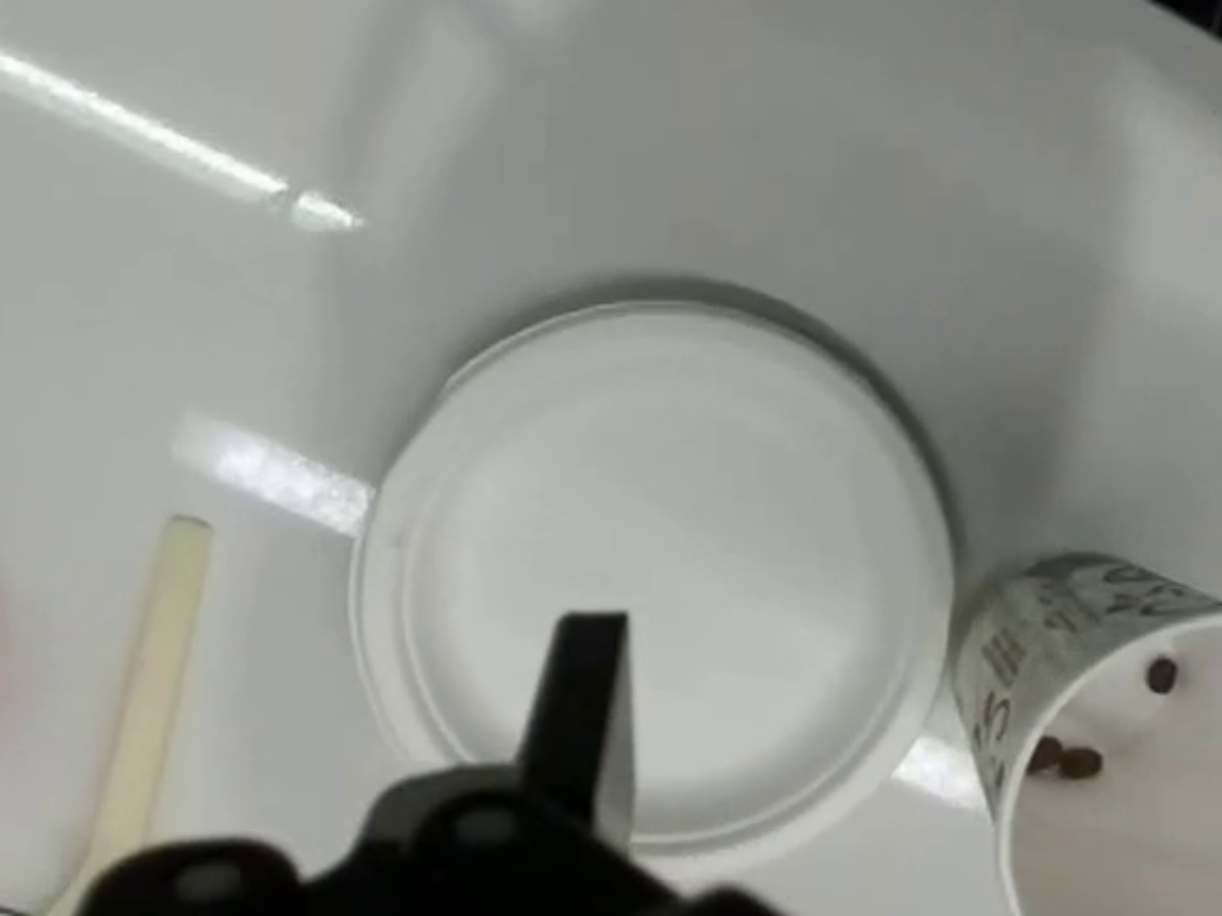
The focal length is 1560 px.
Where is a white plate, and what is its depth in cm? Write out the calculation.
Pixel: (659, 468)
Endpoints: (402, 455), (935, 696)
Span in the image = sqrt((935 - 402)^2 + (696 - 455)^2) = 585 px
True span ≈ 14.8 cm
Depth = focal length * true span / span in the image = 1560 * 14.8 / 585 = 39.5 cm
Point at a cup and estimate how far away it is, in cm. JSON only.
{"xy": [1208, 861], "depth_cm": 36.5}
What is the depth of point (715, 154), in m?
0.381
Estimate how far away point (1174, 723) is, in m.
0.410
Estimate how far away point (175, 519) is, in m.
0.385
